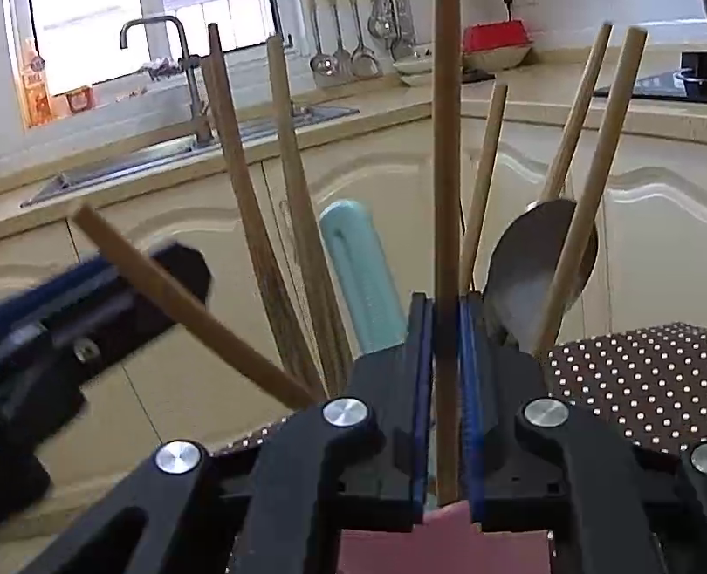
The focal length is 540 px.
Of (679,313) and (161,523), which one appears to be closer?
(161,523)

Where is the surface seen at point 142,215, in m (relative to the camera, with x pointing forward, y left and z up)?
(0.931, 0.387, 0.115)

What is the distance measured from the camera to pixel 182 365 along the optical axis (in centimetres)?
107.3

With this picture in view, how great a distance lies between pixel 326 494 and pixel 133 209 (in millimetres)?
952

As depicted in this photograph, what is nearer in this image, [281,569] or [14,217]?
[281,569]

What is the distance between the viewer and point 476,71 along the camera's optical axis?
4.345 feet

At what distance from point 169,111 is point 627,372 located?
1.315 meters

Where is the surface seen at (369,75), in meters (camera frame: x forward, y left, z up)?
(1.463, -0.037, 0.600)

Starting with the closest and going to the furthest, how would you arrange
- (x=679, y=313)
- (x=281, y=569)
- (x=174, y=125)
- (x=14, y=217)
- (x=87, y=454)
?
1. (x=281, y=569)
2. (x=679, y=313)
3. (x=14, y=217)
4. (x=87, y=454)
5. (x=174, y=125)

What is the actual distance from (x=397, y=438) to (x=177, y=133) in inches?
54.72

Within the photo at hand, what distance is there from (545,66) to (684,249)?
2.939ft

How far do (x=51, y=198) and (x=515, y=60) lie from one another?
1224 mm

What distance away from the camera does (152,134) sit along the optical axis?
4.320 ft

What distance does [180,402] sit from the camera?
1.097 m

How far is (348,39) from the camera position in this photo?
4.697 ft

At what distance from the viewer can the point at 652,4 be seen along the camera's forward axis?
913 millimetres

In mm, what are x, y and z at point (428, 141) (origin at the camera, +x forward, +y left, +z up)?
(1091, -154, 302)

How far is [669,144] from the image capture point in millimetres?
529

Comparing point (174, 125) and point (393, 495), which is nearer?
point (393, 495)

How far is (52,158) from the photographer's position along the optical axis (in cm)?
126.1

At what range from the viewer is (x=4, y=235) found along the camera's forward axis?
851mm

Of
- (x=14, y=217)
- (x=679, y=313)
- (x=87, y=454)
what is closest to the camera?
(x=679, y=313)

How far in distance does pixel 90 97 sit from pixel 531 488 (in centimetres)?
149.2
